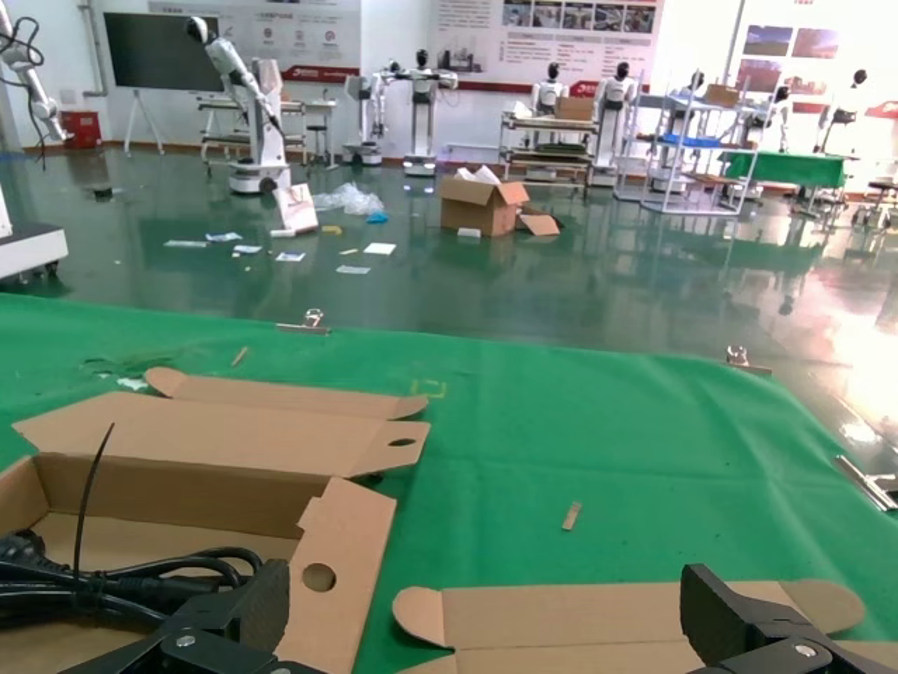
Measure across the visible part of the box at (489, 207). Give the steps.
Physical size ≈ 58.8 cm
Edges: (441, 204), (516, 210)
Apparent size = √((516 − 441)² + (210 − 204)²) = 75 px
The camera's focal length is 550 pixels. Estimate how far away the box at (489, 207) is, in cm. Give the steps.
Depth = focal length × physical size ÷ apparent size = 550 × 58.8 ÷ 75 = 431.2 cm
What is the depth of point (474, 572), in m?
0.400
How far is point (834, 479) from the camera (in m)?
0.515
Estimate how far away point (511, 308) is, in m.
2.951
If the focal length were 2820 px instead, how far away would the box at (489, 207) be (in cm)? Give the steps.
Depth = focal length × physical size ÷ apparent size = 2820 × 58.8 ÷ 75 = 2210.9 cm
